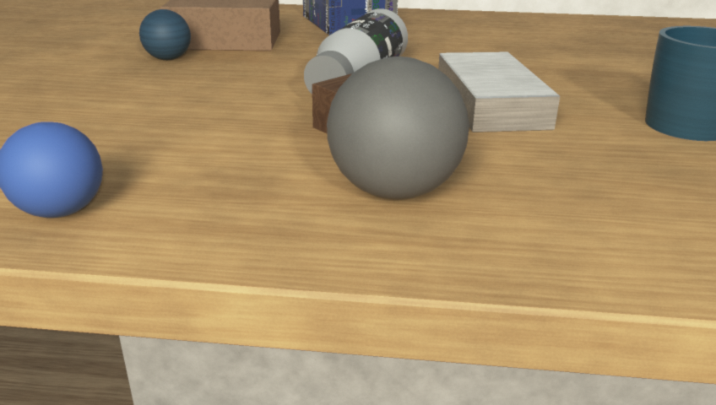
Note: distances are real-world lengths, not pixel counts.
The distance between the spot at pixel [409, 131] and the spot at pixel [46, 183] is 15.3 cm.
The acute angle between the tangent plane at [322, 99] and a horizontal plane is 90°.
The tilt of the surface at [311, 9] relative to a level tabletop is 90°.
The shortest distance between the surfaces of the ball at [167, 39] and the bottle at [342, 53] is 12.3 cm.
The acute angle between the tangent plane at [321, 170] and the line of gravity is 90°.
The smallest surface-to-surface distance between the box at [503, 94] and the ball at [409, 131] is 6.2 cm.
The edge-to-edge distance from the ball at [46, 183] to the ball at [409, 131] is 10.3 cm.
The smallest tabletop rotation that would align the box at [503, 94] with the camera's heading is 6°.
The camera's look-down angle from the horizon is 28°.
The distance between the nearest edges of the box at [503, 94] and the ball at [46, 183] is 21.0 cm.
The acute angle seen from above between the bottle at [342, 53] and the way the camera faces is 19°.
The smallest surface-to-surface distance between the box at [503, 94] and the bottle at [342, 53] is 3.3 cm.
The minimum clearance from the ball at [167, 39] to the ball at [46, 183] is 21.5 cm.
